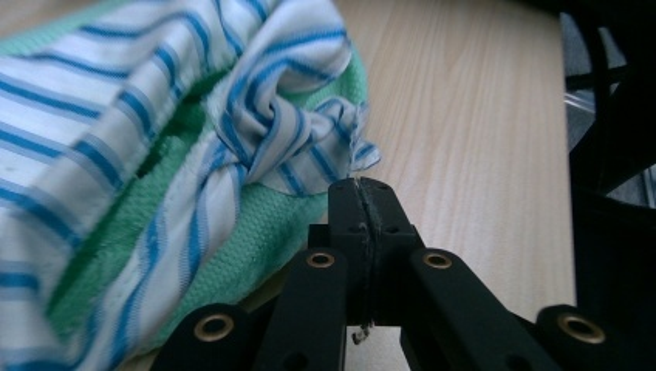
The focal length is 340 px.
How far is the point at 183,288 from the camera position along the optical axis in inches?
3.42

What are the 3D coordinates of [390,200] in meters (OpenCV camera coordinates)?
(0.017, 0.004, 0.093)

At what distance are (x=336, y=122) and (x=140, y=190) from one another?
72 millimetres

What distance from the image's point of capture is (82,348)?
80 mm

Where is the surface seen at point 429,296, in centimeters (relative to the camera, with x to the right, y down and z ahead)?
(1.9, 2.0, 6.1)

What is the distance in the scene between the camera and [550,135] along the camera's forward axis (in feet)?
0.559

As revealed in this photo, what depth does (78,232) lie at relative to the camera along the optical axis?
8.8cm

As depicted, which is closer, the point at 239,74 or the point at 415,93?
the point at 239,74

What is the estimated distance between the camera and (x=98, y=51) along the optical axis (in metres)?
0.129

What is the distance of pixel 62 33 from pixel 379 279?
0.156 meters

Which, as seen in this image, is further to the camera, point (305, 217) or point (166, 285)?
point (305, 217)

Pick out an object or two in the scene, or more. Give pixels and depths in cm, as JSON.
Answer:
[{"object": "striped cloth", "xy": [256, 116], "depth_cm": 10.6}]

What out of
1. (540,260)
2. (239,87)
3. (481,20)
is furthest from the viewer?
(481,20)

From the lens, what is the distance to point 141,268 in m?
0.088

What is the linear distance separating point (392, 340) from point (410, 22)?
0.551ft

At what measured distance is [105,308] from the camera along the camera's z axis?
0.084 metres

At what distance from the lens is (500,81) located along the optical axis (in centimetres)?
18.2

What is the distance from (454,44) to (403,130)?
7.5cm
